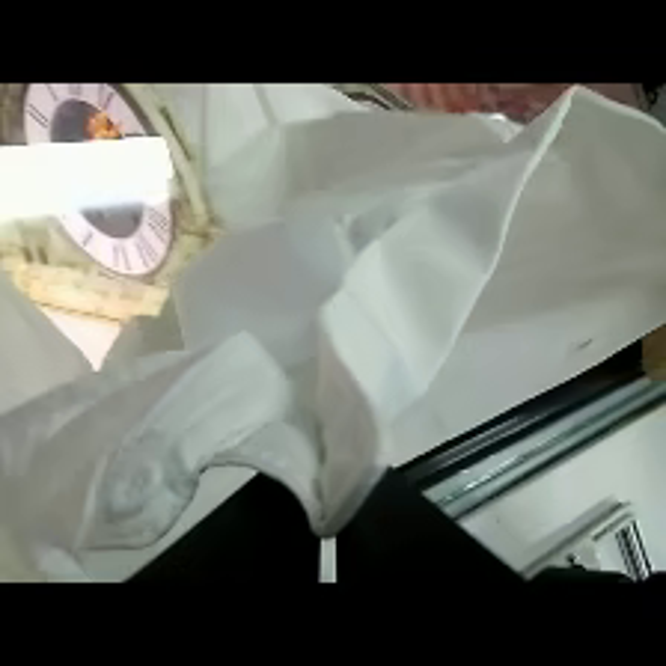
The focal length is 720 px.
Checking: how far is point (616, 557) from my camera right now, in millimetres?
760 mm
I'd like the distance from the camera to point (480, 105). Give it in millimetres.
752 mm
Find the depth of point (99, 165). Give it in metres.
0.51 m
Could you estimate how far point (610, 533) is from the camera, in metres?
0.76 m
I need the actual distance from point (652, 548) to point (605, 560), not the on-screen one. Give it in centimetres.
9 cm
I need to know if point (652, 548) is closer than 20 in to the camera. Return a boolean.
False
